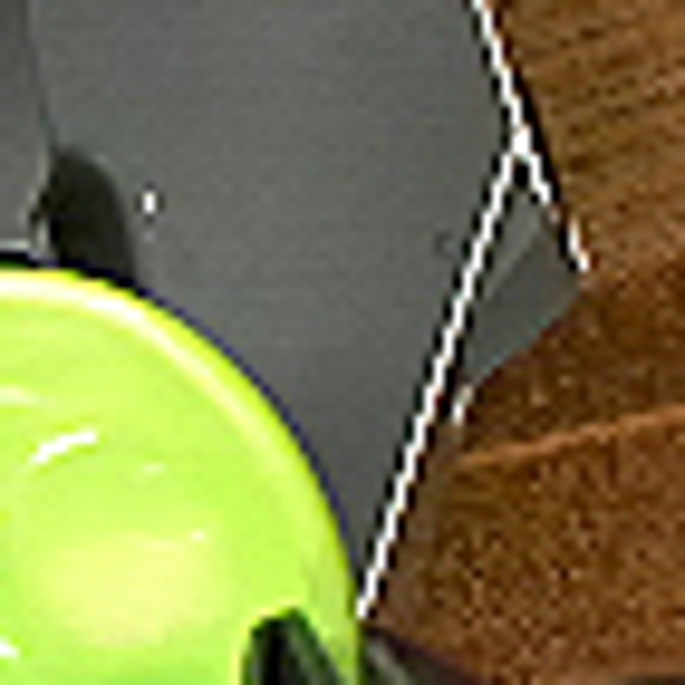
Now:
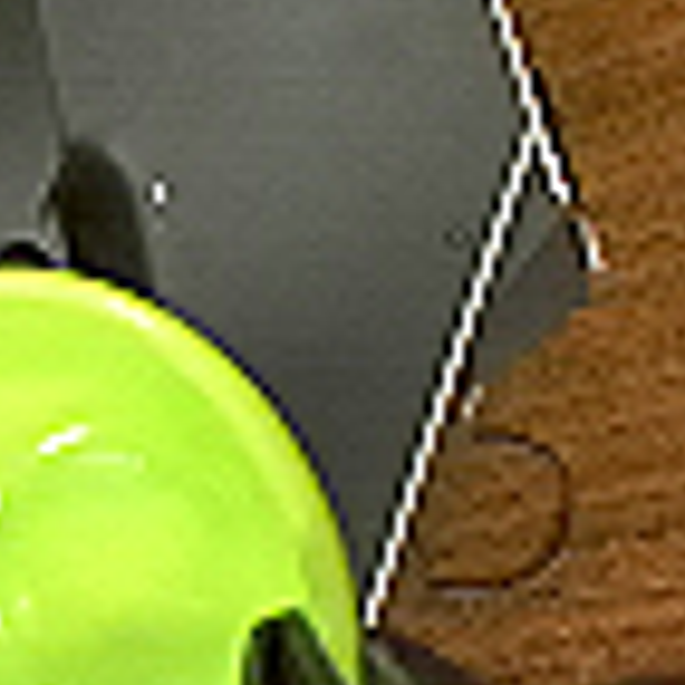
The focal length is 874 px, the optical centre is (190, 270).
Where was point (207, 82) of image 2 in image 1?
[196, 90]
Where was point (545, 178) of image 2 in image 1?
[526, 176]
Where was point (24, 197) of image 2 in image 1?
[14, 206]
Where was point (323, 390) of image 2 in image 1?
[313, 394]
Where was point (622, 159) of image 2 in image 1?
[606, 163]
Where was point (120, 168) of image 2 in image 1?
[110, 178]
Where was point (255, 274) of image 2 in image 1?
[245, 280]
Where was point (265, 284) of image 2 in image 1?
[255, 289]
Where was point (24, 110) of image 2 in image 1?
[14, 119]
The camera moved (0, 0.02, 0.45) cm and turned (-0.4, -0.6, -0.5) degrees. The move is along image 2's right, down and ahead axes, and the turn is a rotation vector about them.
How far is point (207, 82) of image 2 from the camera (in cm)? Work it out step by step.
Same point in image 1: (196, 90)
Lens distortion: small
Without the rotation = (196, 90) rotated by (0.4, 0.6, 0.5) degrees = (207, 84)
Parallax in y = 84 - 82 = 2 px, too small to triangulate
Estimated depth ≈ 44.4 cm
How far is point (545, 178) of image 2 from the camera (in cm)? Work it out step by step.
Same point in image 1: (526, 176)
Lens distortion: small
Without the rotation = (526, 176) rotated by (0.4, 0.6, 0.5) degrees = (538, 172)
Parallax in x = 538 - 545 = -7 px, too small to triangulate
Estimated depth ≈ 39.0 cm
